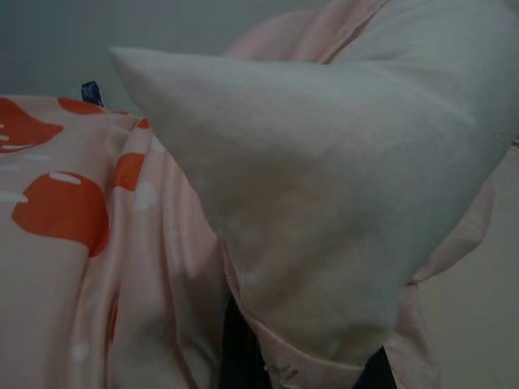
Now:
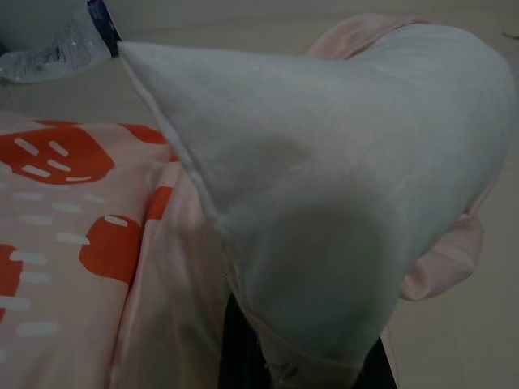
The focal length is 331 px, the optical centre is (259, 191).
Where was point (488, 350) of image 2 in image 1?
out of view
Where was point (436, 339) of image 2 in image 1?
out of view
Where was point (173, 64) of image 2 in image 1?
moved
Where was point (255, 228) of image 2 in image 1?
moved
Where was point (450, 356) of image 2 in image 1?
out of view
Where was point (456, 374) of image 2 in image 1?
out of view
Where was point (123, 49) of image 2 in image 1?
on the gripper
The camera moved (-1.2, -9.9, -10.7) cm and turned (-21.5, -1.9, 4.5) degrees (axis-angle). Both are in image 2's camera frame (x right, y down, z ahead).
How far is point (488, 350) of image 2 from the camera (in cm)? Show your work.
Match in image 1: out of view, so can't triangulate
Estimated depth ~ 31.9 cm
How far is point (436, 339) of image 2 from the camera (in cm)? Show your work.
Match in image 1: out of view, so can't triangulate
Estimated depth ~ 32.5 cm
